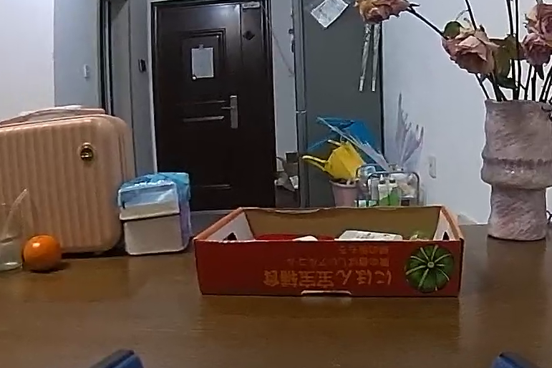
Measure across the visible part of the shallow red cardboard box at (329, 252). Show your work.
True span ≈ 32.4 cm
Edges: (193, 252), (462, 252)
Span in the image = 462 − 193 = 269 px
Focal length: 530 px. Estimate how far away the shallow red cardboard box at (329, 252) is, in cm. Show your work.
Depth = focal length × true span / span in the image = 530 × 32.4 / 269 = 63.8 cm
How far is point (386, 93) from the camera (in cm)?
320.3
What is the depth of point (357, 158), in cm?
298.9
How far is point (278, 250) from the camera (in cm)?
63.1
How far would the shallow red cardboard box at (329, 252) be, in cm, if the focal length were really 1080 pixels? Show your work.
Depth = focal length × true span / span in the image = 1080 × 32.4 / 269 = 130.1 cm
